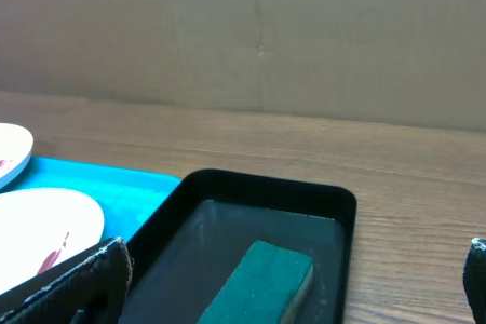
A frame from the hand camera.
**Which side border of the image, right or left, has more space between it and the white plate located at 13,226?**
right

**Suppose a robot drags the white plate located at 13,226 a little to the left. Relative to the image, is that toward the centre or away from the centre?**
away from the centre

